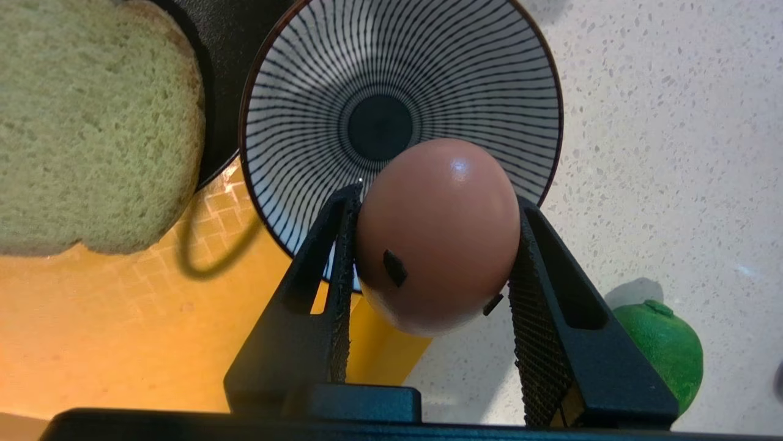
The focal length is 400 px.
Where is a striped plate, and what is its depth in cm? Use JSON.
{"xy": [382, 74], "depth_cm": 16.3}
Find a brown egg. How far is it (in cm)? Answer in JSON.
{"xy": [438, 215], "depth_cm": 9.2}
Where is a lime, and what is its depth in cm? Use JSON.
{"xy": [664, 337], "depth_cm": 24.5}
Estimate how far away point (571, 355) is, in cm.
7.1
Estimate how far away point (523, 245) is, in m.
0.10
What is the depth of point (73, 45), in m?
0.13
